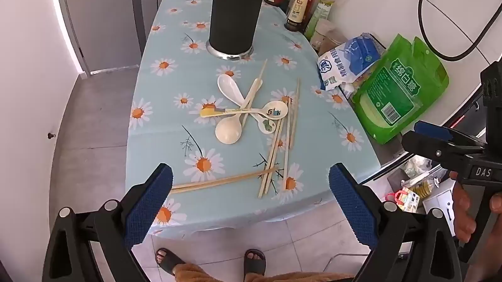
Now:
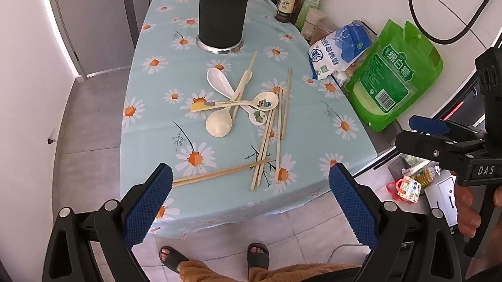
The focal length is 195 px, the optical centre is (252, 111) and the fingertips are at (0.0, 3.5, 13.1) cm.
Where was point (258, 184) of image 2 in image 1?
[266, 192]
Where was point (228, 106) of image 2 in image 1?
[238, 113]
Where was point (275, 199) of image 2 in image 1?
[281, 207]
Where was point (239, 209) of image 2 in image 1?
[244, 216]
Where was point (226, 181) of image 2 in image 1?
[234, 188]
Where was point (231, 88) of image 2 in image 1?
[241, 95]
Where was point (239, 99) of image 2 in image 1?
[249, 107]
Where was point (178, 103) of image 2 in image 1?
[187, 108]
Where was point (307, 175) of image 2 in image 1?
[313, 185]
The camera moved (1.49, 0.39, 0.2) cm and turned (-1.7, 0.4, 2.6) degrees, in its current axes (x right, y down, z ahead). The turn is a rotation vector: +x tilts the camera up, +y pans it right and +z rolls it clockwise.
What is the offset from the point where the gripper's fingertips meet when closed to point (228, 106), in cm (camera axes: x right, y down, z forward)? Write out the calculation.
In image 1: (238, 113)
Lens distortion: small
With the camera's turn undone = (238, 113) rotated by (1.7, -0.4, -2.6) degrees = (237, 108)
Disparity in x = 237 - 228 = 9 px, too small to triangulate
Depth by eye ~ 33.6 cm
Right of the camera = (x - centre x) * depth / focal length = (228 - 252) * 33.6 / 195 = -4.1 cm
Down from the camera = (y - centre y) * depth / focal length = (106 - 111) * 33.6 / 195 = -0.9 cm
From the fingertips = (right, down, depth) - fingertips = (-4.1, -0.9, 33.6) - (0.0, 3.5, 13.1) = (-4.1, -4.4, 20.5) cm
Would the fingertips close on that exact spot? no
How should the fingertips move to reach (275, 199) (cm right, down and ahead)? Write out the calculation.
In image 1: (281, 207)
Lens distortion: small
With the camera's turn undone = (281, 207) rotated by (1.7, -0.4, -2.6) degrees = (283, 198)
Disparity in x = 283 - 275 = 8 px, too small to triangulate
Depth by eye ~ 27.1 cm
Right of the camera ~ 3.5 cm
Down from the camera ~ 13.3 cm
From the fingertips = (right, down, depth) - fingertips = (3.5, 13.3, 27.1) - (0.0, 3.5, 13.1) = (3.5, 9.8, 14.0) cm
Would the fingertips close on that exact spot? no
